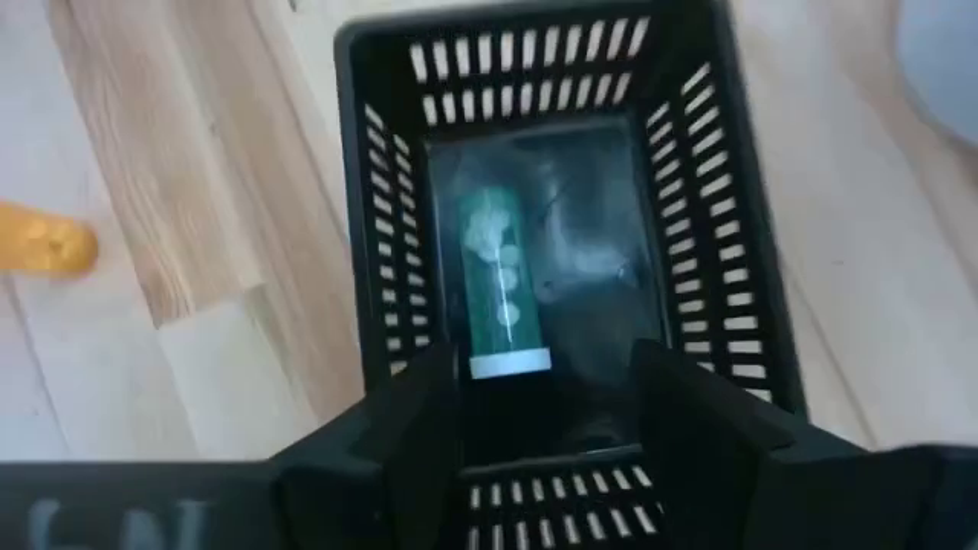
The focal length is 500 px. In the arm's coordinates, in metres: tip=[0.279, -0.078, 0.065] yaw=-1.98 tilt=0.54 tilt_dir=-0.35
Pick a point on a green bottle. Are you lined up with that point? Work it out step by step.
Green bottle: pixel (511, 352)
Going straight down, the gripper lands at: (534, 366)
Offset right in the picture ≈ -0.007 m
Offset up in the picture ≈ 0.004 m
Picture right, in the arm's axes = (cos(yaw), sin(yaw)) = (cos(-1.98), sin(-1.98)) = (-0.398, -0.917)
Picture up, in the arm's axes = (-sin(yaw), cos(yaw)) = (0.917, -0.398)
Move = offset right × picture right + offset up × picture up = -0.007 × (-0.398, -0.917) + 0.004 × (0.917, -0.398) = (0.006, 0.005) m
Goal = tip + move = (0.279, -0.078) + (0.006, 0.005) = (0.285, -0.073) m
Distance to move = √(0.006² + 0.005²) = 0.008 m
Lined up (within 0.02 m)? 0.008 < 0.02, so yes
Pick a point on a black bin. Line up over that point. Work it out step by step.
Black bin: pixel (569, 101)
Going straight down, the gripper lands at: (534, 366)
Offset right in the picture ≈ 0.014 m
Offset up in the picture ≈ 0.094 m
Picture right, in the arm's axes = (cos(yaw), sin(yaw)) = (cos(-1.98), sin(-1.98)) = (-0.398, -0.917)
Picture up, in the arm's axes = (-sin(yaw), cos(yaw)) = (0.917, -0.398)
Move = offset right × picture right + offset up × picture up = 0.014 × (-0.398, -0.917) + 0.094 × (0.917, -0.398) = (0.081, -0.050) m
Goal = tip + move = (0.279, -0.078) + (0.081, -0.050) = (0.360, -0.128) m
Distance to move = √(0.081² + (-0.050)²) = 0.095 m
Already lined up (within 0.02 m)? 0.095 ≥ 0.02, so no
